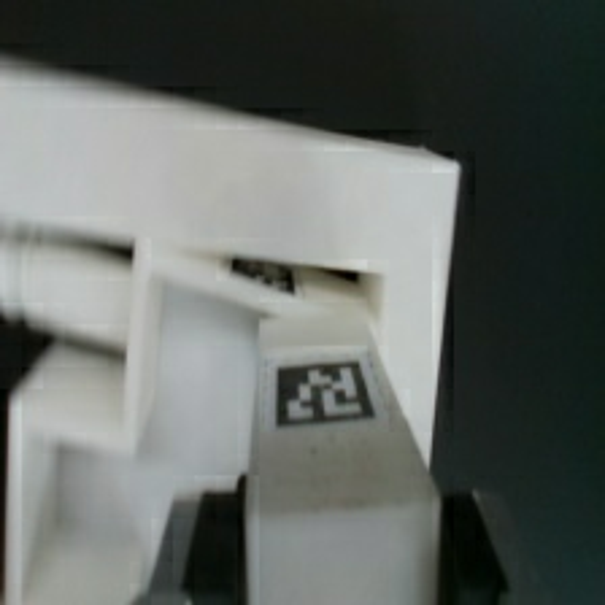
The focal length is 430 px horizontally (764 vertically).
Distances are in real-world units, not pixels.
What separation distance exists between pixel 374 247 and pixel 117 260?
3.14 inches

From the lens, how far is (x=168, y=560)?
0.07 metres

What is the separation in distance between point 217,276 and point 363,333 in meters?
0.04

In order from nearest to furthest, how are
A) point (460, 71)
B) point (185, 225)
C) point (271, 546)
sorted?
point (271, 546) → point (185, 225) → point (460, 71)

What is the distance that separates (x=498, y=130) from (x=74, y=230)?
138 mm

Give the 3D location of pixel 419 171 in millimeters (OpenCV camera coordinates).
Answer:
(33, -20, 123)

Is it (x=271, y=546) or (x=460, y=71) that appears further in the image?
(x=460, y=71)

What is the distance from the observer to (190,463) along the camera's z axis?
0.509ft

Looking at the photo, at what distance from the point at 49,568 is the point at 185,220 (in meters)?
0.09

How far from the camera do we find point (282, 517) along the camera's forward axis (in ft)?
0.22

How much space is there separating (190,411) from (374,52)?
95mm

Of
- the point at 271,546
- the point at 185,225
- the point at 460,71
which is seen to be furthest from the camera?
the point at 460,71

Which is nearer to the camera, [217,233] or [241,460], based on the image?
[217,233]

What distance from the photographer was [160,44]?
0.13 m

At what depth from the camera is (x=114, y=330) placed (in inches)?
5.21

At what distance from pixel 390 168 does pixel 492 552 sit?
0.07m

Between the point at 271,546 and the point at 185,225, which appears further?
the point at 185,225

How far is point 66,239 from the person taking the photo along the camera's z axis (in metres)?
0.13

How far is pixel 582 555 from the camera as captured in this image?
0.19 metres

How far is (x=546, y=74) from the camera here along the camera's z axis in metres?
0.15

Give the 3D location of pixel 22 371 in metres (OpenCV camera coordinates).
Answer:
(-0.095, 0.014, 0.143)

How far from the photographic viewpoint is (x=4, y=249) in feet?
0.42

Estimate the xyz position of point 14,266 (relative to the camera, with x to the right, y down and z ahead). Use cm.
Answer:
(-8.7, -0.5, 12.8)
